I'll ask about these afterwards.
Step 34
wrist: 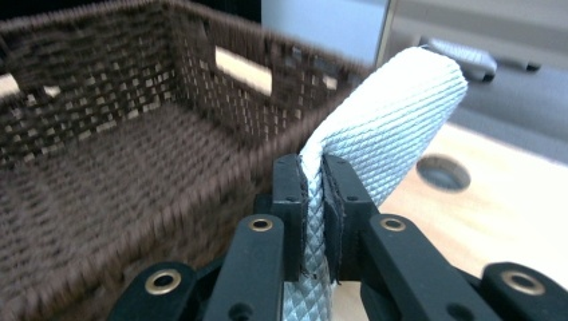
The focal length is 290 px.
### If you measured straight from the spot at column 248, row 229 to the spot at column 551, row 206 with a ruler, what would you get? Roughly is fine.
30 centimeters.

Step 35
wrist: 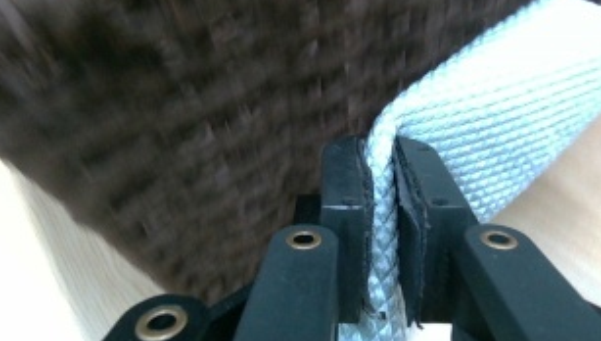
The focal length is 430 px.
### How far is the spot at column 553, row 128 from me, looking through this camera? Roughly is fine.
12 centimeters.

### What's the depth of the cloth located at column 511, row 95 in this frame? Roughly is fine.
11 centimeters.

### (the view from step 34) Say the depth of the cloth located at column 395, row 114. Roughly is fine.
11 centimeters.

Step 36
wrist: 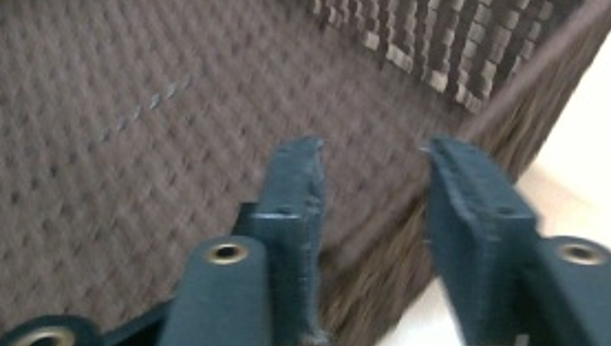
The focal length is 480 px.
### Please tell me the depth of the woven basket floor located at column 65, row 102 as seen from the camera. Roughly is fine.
29 centimeters.

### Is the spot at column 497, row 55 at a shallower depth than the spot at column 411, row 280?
No.

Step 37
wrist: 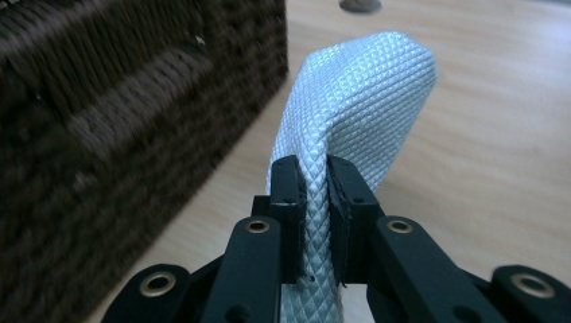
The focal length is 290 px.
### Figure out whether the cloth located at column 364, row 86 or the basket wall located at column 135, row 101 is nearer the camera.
The cloth.

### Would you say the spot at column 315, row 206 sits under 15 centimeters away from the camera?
Yes.

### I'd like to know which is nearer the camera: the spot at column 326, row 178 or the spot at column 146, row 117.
The spot at column 326, row 178.

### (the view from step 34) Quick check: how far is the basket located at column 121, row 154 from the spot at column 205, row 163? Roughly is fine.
9 centimeters.

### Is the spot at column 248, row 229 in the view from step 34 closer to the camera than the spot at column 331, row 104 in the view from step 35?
Yes.

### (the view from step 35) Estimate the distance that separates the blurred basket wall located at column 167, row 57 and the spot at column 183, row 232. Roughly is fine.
5 centimeters.

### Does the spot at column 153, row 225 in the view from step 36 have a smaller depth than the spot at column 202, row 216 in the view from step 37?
No.

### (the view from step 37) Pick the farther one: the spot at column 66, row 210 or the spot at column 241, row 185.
The spot at column 241, row 185.

